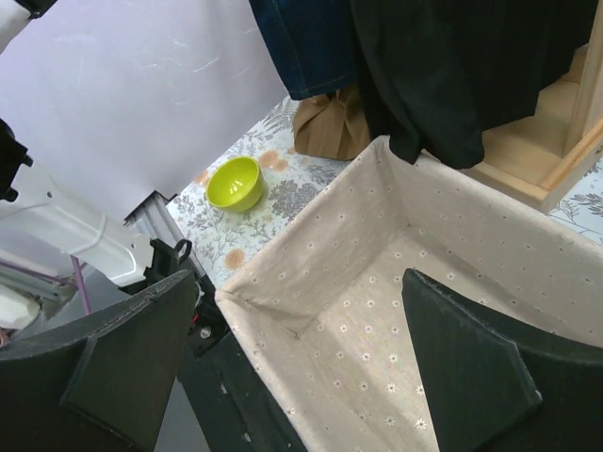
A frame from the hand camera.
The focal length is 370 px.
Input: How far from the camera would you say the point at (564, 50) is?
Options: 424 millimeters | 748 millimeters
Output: 424 millimeters
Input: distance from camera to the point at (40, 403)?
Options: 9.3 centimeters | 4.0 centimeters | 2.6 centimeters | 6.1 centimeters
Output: 6.1 centimeters
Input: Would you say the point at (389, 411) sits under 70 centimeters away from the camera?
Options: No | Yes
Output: Yes
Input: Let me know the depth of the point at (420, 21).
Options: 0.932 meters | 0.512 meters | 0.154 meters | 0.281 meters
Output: 0.281 meters
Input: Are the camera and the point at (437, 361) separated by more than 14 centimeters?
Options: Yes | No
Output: No
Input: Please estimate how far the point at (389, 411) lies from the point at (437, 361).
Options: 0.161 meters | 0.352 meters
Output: 0.352 meters
